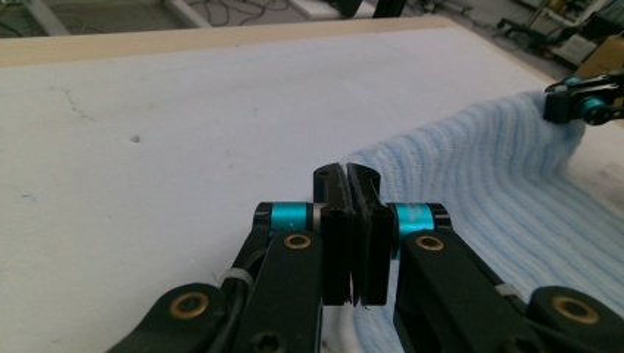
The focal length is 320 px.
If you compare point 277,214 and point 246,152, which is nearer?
point 277,214

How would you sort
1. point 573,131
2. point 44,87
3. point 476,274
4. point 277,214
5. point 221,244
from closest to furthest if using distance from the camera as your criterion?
point 476,274 < point 277,214 < point 221,244 < point 44,87 < point 573,131

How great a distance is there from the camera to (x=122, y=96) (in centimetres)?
21.4

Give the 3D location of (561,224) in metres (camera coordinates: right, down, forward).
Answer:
(0.181, 0.035, 0.227)

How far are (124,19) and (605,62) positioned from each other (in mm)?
3070

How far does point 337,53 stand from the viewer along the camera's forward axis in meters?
0.348

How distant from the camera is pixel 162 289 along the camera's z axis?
0.136 meters

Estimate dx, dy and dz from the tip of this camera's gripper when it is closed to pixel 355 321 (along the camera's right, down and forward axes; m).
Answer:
(0.008, 0.055, 0.022)

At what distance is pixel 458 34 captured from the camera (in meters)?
0.528

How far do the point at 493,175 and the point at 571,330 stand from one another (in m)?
0.202

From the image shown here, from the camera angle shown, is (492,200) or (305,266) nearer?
(305,266)

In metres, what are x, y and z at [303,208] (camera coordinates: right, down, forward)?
(-0.002, 0.009, 0.086)

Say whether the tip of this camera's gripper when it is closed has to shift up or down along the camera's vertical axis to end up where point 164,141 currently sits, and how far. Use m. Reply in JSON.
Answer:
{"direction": "up", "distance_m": 0.027}

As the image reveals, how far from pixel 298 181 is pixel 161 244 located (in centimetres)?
8.6

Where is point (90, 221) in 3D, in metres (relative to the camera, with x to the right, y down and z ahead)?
(-0.103, 0.022, 0.148)

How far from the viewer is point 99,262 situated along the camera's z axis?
137mm

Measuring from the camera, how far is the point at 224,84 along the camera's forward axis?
254 millimetres

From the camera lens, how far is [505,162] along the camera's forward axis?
23.3 cm

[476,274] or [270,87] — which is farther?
[270,87]

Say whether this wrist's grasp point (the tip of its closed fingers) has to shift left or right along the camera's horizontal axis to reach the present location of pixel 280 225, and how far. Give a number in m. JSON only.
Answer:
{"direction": "left", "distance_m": 0.019}

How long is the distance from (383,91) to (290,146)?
14.7cm

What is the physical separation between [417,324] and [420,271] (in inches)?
0.60

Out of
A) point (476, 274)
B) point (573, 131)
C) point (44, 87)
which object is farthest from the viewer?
point (573, 131)

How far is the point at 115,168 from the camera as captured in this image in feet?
0.566

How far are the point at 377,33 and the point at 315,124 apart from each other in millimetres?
248

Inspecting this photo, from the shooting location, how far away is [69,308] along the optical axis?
12.3cm

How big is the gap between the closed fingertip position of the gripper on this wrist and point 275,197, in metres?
0.081
